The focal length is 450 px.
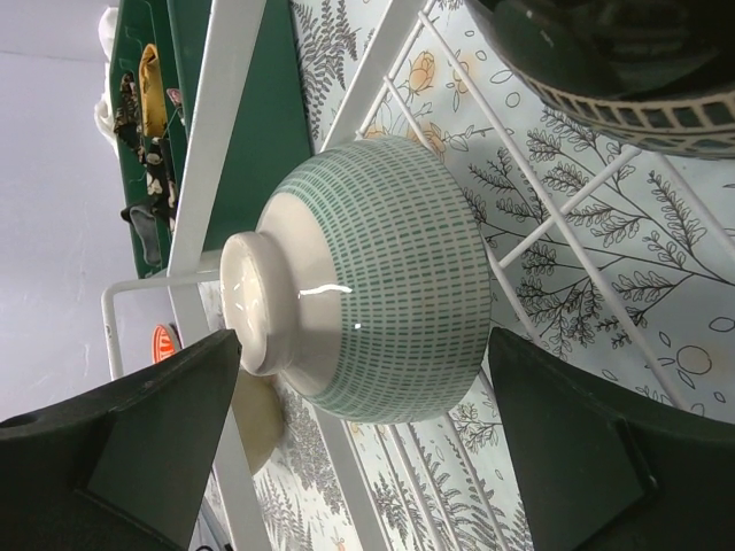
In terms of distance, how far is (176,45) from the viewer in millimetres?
251

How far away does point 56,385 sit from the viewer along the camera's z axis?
725mm

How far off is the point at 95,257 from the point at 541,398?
0.801 meters

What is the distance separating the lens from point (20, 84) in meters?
0.656

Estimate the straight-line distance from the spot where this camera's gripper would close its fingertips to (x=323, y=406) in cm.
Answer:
2.8

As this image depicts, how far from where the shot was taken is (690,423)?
2.88 inches

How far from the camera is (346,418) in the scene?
154 mm

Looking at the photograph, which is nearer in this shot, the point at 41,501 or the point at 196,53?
the point at 41,501

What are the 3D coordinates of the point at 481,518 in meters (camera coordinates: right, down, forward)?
(0.056, 0.116, 0.218)

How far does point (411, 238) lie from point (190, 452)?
0.079 m

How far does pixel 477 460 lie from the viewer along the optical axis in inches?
8.51

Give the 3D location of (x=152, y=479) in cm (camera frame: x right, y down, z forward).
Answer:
(-4.3, 4.0, 8.9)

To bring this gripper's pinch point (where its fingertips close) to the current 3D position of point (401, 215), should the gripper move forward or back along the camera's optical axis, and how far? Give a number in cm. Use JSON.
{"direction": "back", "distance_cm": 2.0}

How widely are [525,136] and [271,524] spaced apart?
0.488 metres

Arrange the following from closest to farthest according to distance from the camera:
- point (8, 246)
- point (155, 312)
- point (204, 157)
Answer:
point (204, 157)
point (8, 246)
point (155, 312)

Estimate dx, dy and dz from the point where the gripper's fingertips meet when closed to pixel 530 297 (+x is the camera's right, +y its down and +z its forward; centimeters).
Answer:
(6.6, -1.2, 3.0)

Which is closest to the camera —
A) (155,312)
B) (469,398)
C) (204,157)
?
(204,157)

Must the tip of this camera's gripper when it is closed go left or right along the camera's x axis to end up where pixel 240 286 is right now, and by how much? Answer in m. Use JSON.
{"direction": "left", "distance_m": 0.040}

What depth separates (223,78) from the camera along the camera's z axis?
142 mm

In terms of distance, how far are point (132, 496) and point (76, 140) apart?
789 millimetres

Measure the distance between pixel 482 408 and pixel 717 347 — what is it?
0.332ft

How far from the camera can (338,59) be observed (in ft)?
0.883

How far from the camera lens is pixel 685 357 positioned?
0.136 metres

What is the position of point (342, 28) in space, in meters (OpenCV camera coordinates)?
(-0.015, -0.147, 0.261)

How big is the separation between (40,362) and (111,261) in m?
0.191

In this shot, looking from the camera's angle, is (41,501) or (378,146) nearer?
(41,501)

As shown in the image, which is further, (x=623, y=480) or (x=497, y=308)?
(x=497, y=308)
